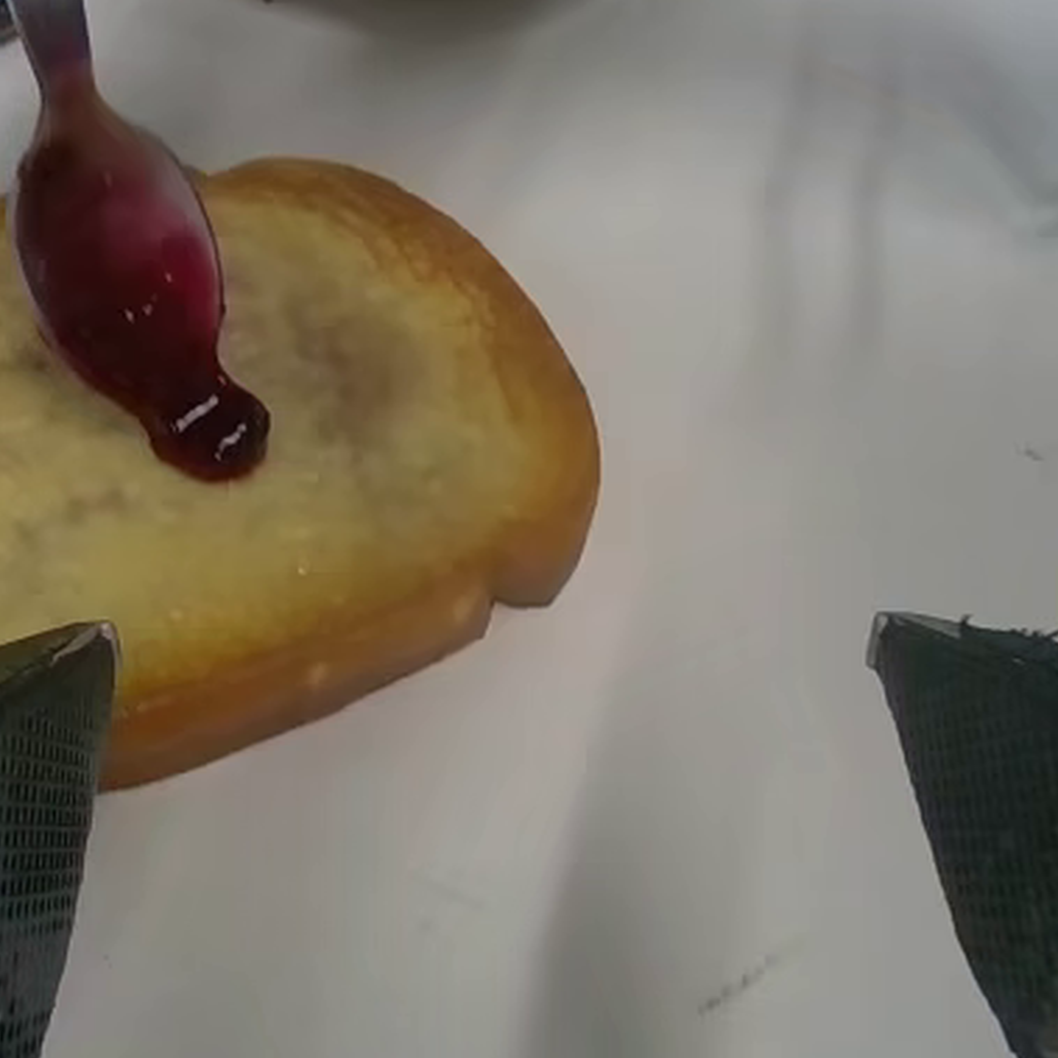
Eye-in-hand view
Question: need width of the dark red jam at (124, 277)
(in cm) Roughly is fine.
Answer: ~3 centimeters

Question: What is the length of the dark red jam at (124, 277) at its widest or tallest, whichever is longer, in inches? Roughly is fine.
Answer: ~2 inches

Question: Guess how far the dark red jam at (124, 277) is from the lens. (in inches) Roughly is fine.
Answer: ~6 inches

